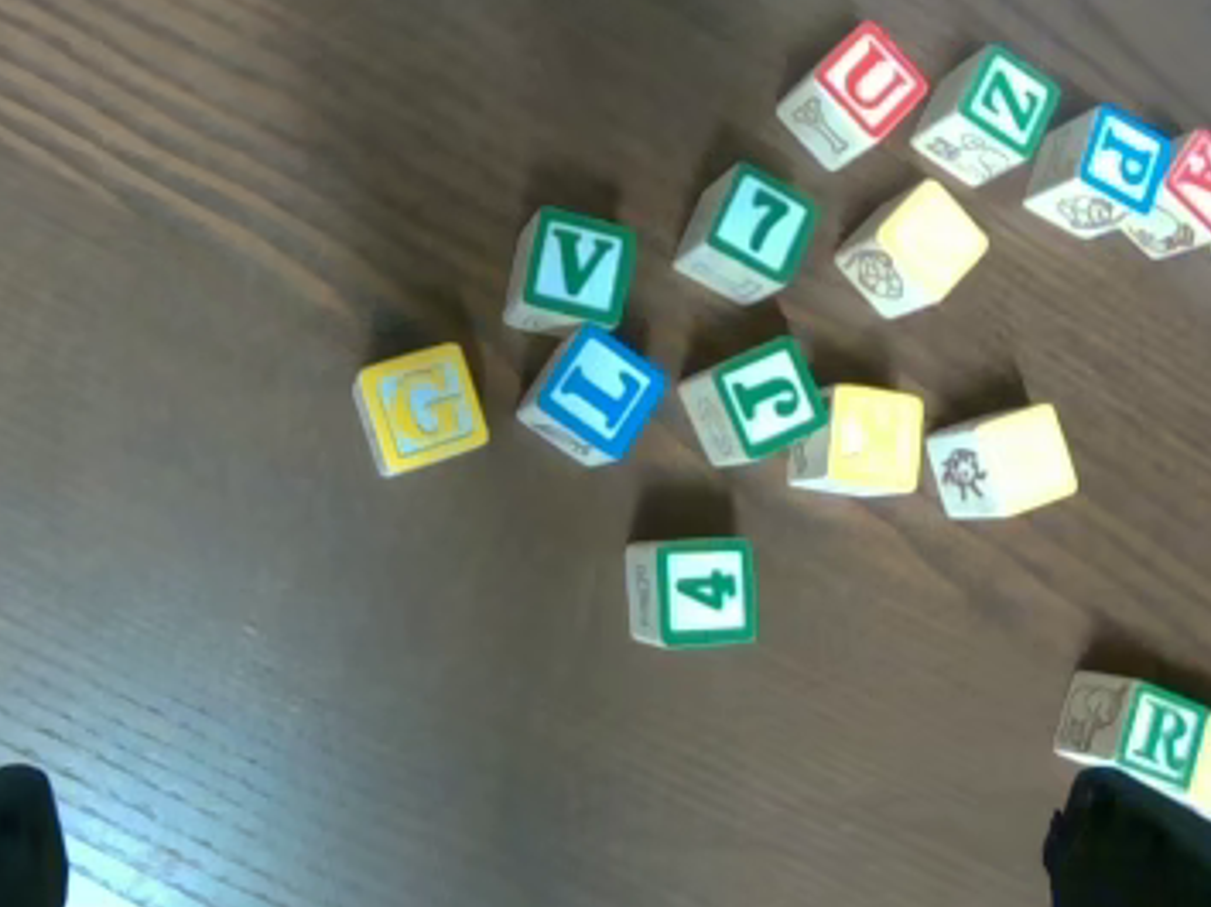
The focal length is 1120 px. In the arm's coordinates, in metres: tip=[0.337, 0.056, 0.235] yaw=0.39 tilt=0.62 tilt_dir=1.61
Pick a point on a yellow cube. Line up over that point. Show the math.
Yellow cube: at (415, 391)
Spot straight below the gripper: (345, 648)
Offset right in the picture ≈ 0.015 m
Offset up in the picture ≈ 0.073 m
Picture right, in the arm's axes = (cos(yaw), sin(yaw)) = (cos(0.39), sin(0.39)) = (0.925, 0.380)
Picture up, in the arm's axes = (-sin(yaw), cos(yaw)) = (-0.380, 0.925)
Move = offset right × picture right + offset up × picture up = 0.015 × (0.925, 0.380) + 0.073 × (-0.380, 0.925) = (-0.014, 0.073) m
New position = tip + move = (0.337, 0.056) + (-0.014, 0.073) = (0.323, 0.129) m
Distance to move = √((-0.014)² + 0.073²) = 0.074 m
Lined up before the move (within 0.02 m)? 0.074 ≥ 0.02, so no
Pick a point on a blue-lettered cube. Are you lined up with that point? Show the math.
Blue-lettered cube: at (590, 405)
Spot straight below the gripper: (345, 648)
Offset right in the picture ≈ 0.065 m
Offset up in the picture ≈ 0.071 m
Picture right, in the arm's axes = (cos(yaw), sin(yaw)) = (cos(0.39), sin(0.39)) = (0.925, 0.380)
Picture up, in the arm's axes = (-sin(yaw), cos(yaw)) = (-0.380, 0.925)
Move = offset right × picture right + offset up × picture up = 0.065 × (0.925, 0.380) + 0.071 × (-0.380, 0.925) = (0.033, 0.090) m
New position = tip + move = (0.337, 0.056) + (0.033, 0.090) = (0.370, 0.146) m
Distance to move = √(0.033² + 0.090²) = 0.096 m
Lined up (within 0.02 m)? 0.096 ≥ 0.02, so no
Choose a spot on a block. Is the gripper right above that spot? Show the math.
Block: at (863, 90)
Spot straight below the gripper: (345, 648)
Offset right in the picture ≈ 0.153 m
Offset up in the picture ≈ 0.176 m
Picture right, in the arm's axes = (cos(yaw), sin(yaw)) = (cos(0.39), sin(0.39)) = (0.925, 0.380)
Picture up, in the arm's axes = (-sin(yaw), cos(yaw)) = (-0.380, 0.925)
Move = offset right × picture right + offset up × picture up = 0.153 × (0.925, 0.380) + 0.176 × (-0.380, 0.925) = (0.075, 0.221) m
New position = tip + move = (0.337, 0.056) + (0.075, 0.221) = (0.412, 0.277) m
Distance to move = √(0.075² + 0.221²) = 0.233 m
Lined up (within 0.02 m)? 0.233 ≥ 0.02, so no
